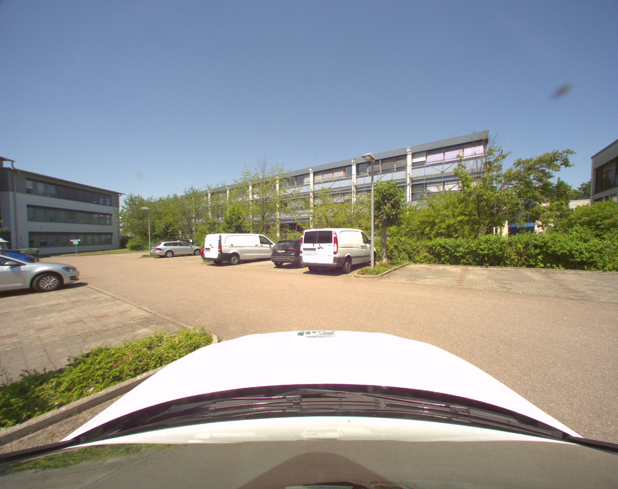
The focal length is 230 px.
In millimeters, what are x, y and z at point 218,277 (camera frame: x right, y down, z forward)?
(-3930, 1400, 9618)

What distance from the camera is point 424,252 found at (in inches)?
477

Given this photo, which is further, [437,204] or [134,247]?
[134,247]

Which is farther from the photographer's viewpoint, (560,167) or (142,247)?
(142,247)

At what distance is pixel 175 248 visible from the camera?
2148cm

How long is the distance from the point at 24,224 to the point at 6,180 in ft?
16.1

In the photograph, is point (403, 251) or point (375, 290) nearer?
point (375, 290)

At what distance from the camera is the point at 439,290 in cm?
643

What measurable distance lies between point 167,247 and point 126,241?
28.3m

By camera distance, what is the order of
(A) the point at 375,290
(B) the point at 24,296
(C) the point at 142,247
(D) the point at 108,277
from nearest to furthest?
(A) the point at 375,290
(B) the point at 24,296
(D) the point at 108,277
(C) the point at 142,247

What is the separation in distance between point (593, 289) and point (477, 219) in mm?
6295

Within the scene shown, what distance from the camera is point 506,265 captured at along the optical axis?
407 inches

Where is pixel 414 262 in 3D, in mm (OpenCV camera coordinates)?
(5358, 1029, 12277)

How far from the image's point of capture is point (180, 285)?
817cm

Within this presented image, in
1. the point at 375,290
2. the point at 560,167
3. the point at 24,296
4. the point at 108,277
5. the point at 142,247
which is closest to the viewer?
the point at 375,290

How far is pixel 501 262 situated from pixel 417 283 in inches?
240

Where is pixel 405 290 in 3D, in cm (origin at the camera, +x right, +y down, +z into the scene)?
(260, 131, 648)

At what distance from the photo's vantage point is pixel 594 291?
5838 millimetres

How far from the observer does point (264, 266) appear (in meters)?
12.9

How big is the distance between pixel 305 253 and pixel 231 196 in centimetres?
2585

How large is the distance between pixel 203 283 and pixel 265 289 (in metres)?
2.78

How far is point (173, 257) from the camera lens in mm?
20870

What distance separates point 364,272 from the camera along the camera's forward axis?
8.62 meters
